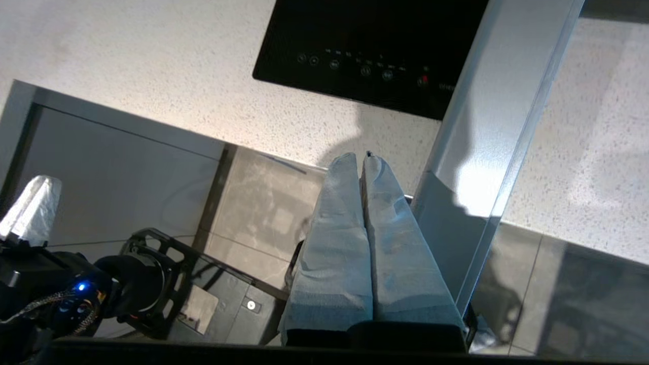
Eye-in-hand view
farther from viewpoint point <607, 337> vs point <266, 118> - point <607, 337>
nearer the camera, point <216, 51> or point <569, 318> - point <216, 51>
extra camera distance point <27, 101> compared to point <18, 269> - 38 cm
point <578, 88> depth estimate - 37 cm
Euclidean point <18, 269>–point <569, 318> - 145 cm
real distance point <216, 51> to point <607, 337> - 145 cm
estimated 3D distance, point <27, 101> to point <266, 118> - 60 cm
